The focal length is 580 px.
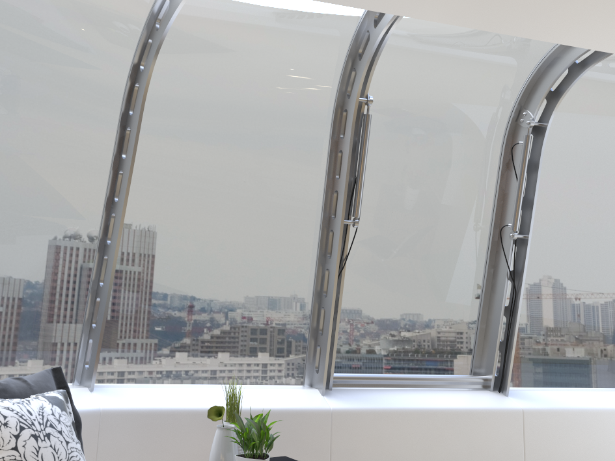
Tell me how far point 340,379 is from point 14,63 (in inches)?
122

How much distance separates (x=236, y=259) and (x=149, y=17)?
1.76m

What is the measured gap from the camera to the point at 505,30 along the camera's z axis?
3346mm

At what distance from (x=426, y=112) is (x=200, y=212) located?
1899 millimetres

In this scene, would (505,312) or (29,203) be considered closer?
(29,203)

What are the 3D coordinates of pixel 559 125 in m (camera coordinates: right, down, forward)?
(2.07, -0.87, 4.77)

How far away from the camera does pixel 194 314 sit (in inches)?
168

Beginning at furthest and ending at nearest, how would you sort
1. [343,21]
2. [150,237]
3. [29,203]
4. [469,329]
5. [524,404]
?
1. [469,329]
2. [524,404]
3. [150,237]
4. [343,21]
5. [29,203]

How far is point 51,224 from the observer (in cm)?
375

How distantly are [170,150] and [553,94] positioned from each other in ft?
9.43

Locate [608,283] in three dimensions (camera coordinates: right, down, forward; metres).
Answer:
(2.66, 0.47, 5.15)

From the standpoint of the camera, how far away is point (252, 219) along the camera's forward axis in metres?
4.28

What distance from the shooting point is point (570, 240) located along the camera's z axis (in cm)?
500

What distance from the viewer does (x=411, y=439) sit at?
4172mm

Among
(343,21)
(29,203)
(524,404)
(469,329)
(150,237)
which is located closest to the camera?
(29,203)

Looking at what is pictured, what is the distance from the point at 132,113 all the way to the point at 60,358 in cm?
177

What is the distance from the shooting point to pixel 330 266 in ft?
14.0

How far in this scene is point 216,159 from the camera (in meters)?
4.16

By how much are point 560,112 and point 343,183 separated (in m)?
1.99

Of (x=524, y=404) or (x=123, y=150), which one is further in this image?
(x=524, y=404)

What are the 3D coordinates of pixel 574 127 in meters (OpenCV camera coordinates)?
(2.21, -0.86, 4.81)

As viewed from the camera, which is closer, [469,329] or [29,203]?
[29,203]

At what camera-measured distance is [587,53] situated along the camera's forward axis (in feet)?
14.0
